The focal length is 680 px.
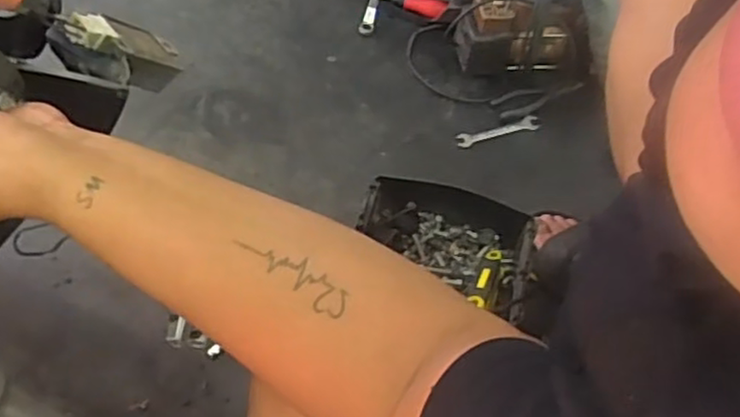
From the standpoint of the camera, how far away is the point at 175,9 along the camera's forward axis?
1.259 meters

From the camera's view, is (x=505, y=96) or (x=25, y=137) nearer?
(x=25, y=137)

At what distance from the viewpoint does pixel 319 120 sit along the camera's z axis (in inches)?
45.45

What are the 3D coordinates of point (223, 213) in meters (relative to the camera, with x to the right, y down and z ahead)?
(-0.080, 0.003, 0.372)

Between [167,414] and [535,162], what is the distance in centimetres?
67.7

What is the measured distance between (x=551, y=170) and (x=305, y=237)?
813 millimetres

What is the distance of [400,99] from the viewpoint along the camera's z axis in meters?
1.185

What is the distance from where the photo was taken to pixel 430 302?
0.364 meters

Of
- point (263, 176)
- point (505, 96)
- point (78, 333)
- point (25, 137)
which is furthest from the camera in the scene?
point (505, 96)

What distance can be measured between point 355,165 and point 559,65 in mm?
417

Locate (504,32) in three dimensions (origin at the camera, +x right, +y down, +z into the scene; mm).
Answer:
(226, -295, 1151)

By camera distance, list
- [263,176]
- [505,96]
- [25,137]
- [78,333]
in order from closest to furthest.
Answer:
[25,137]
[78,333]
[263,176]
[505,96]

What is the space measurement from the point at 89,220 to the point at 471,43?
3.005ft

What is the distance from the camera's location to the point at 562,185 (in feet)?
3.585

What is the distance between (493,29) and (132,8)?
648mm

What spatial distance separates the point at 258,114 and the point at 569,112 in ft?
1.752

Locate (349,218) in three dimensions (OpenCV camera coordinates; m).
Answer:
(-0.032, 0.015, 1.047)

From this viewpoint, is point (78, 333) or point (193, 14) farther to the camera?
point (193, 14)

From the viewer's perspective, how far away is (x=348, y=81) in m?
1.196

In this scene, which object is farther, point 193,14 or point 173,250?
point 193,14

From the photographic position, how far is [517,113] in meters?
1.181

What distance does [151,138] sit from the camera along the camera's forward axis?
1088 mm

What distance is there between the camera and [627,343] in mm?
240
